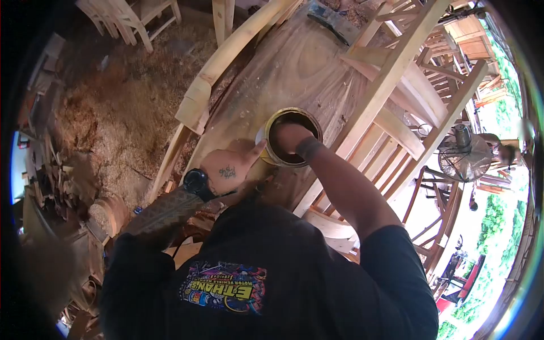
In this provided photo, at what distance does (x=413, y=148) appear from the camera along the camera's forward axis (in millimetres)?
449

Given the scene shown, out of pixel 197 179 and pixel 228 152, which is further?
pixel 228 152

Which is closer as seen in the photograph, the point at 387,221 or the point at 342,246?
the point at 387,221

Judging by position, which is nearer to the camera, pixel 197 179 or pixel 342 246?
pixel 197 179

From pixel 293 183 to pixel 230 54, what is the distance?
1.515 ft

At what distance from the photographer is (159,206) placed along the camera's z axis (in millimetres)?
275

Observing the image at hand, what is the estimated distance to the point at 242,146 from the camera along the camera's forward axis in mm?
596

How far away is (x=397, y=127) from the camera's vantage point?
41.2 cm

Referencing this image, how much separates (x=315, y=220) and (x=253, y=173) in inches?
11.11

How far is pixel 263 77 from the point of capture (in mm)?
584

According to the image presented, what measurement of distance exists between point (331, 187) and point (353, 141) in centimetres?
18.3

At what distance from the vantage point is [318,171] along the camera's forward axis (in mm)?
392

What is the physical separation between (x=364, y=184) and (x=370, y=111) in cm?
22.6

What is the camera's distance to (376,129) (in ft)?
1.471

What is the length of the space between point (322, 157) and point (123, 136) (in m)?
1.266

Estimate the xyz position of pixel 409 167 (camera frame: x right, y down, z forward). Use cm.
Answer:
(48.2, -2.9, 51.4)

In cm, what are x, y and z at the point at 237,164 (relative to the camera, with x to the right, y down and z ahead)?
(-8.6, -2.1, 35.1)

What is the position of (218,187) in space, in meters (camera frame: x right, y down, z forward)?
(-0.117, 0.023, 0.324)

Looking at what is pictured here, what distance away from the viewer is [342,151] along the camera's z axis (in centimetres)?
47.6

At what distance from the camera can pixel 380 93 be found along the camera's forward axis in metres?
0.379

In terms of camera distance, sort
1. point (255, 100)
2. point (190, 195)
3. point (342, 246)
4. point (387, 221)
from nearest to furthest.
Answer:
point (387, 221), point (190, 195), point (255, 100), point (342, 246)

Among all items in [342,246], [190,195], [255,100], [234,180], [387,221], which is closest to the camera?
[387,221]

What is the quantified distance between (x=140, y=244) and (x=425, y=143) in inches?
34.72
